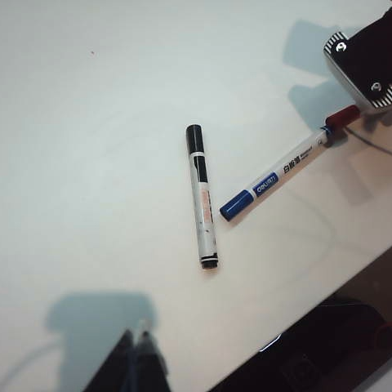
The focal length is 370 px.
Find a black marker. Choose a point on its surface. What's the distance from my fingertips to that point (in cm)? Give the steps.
Where the fingertips would meet: pixel (135, 345), depth ≈ 9.5 cm
Black marker: pixel (203, 197), depth ≈ 35.2 cm
Forward = object depth − fingertip depth = 35.2 − 9.5 = 25.7 cm
Right of the fingertips ≈ 4.0 cm
Down from the fingertips ≈ -3.8 cm
Straight-line distance = √(forward² + right² + down²) = √(25.7² + 4.0² + (-3.8)²) = 26.3 cm
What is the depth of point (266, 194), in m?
0.365
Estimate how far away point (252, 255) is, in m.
0.344
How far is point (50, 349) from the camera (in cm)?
31.4
